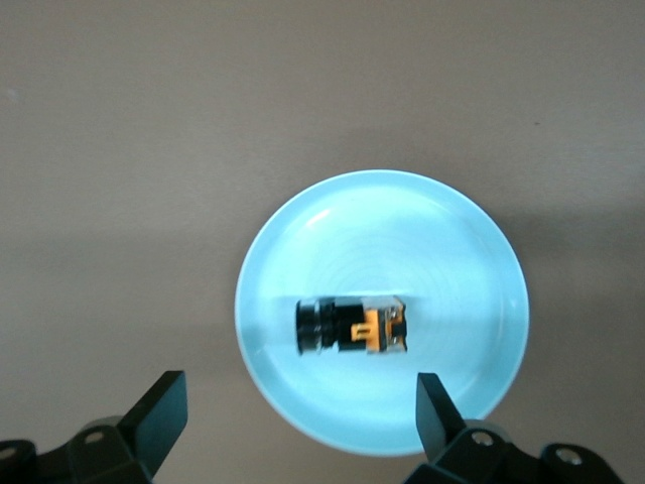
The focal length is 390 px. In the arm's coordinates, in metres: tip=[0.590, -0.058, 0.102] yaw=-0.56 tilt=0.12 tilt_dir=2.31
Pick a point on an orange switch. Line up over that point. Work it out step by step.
Orange switch: at (350, 326)
Where the gripper would land: (321, 345)
Gap right in the picture ~ 0.016 m
Gap up in the picture ~ 0.011 m
Picture right, in the arm's axes = (cos(yaw), sin(yaw)) = (cos(-0.56), sin(-0.56)) = (0.847, -0.531)
Picture up, in the arm's axes = (-sin(yaw), cos(yaw)) = (0.531, 0.847)
Move = gap right * picture right + gap up * picture up = 0.016 * (0.847, -0.531) + 0.011 * (0.531, 0.847) = (0.019, 0.001) m
Goal = tip + move = (0.590, -0.058) + (0.019, 0.001) = (0.609, -0.057) m
Length of the move = sqrt(0.019**2 + 0.001**2) = 0.019 m
Lined up to begin with (within 0.02 m)? 0.019 < 0.02, so yes
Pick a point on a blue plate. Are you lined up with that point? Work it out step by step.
Blue plate: at (333, 262)
Where the gripper would land: (321, 345)
Gap right in the picture ~ 0.004 m
Gap up in the picture ~ 0.045 m
Picture right, in the arm's axes = (cos(yaw), sin(yaw)) = (cos(-0.56), sin(-0.56)) = (0.847, -0.531)
Picture up, in the arm's axes = (-sin(yaw), cos(yaw)) = (0.531, 0.847)
Move = gap right * picture right + gap up * picture up = 0.004 * (0.847, -0.531) + 0.045 * (0.531, 0.847) = (0.027, 0.036) m
Goal = tip + move = (0.590, -0.058) + (0.027, 0.036) = (0.617, -0.022) m
Length of the move = sqrt(0.027**2 + 0.036**2) = 0.045 m
Lined up (within 0.02 m)? 0.045 >= 0.02, so no
